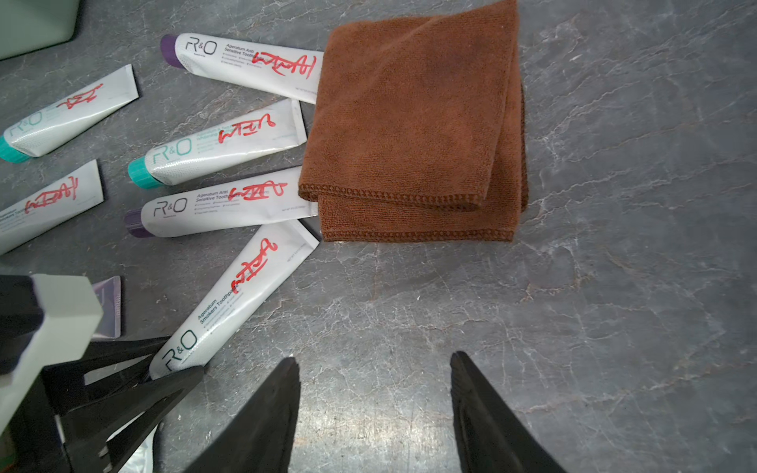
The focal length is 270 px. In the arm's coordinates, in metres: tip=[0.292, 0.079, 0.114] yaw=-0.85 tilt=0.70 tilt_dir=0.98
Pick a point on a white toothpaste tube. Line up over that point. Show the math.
White toothpaste tube: at (282, 243)
Going straight down, the gripper lands at: (403, 336)
Offset right in the picture ≈ -0.101 m
Offset up in the picture ≈ 0.066 m
Picture right, in the arm's axes = (cos(yaw), sin(yaw)) = (cos(-0.85), sin(-0.85)) = (0.660, -0.751)
Picture up, in the arm's axes = (-sin(yaw), cos(yaw)) = (0.751, 0.660)
Move = offset right × picture right + offset up × picture up = -0.101 × (0.660, -0.751) + 0.066 × (0.751, 0.660) = (-0.017, 0.119) m
Target = tip + move = (0.292, 0.079) + (-0.017, 0.119) = (0.275, 0.198) m
Distance to move = √((-0.017)² + 0.119²) = 0.120 m
Already lined up (within 0.02 m)? 0.120 ≥ 0.02, so no
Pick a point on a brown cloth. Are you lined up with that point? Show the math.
Brown cloth: at (414, 166)
Going straight down, the gripper lands at: (403, 336)
Offset right in the picture ≈ 0.012 m
Offset up in the picture ≈ 0.109 m
Picture right, in the arm's axes = (cos(yaw), sin(yaw)) = (cos(-0.85), sin(-0.85)) = (0.660, -0.751)
Picture up, in the arm's axes = (-sin(yaw), cos(yaw)) = (0.751, 0.660)
Move = offset right × picture right + offset up × picture up = 0.012 × (0.660, -0.751) + 0.109 × (0.751, 0.660) = (0.090, 0.063) m
Target = tip + move = (0.292, 0.079) + (0.090, 0.063) = (0.382, 0.142) m
Distance to move = √(0.090² + 0.063²) = 0.110 m
Lined up (within 0.02 m)? 0.110 ≥ 0.02, so no
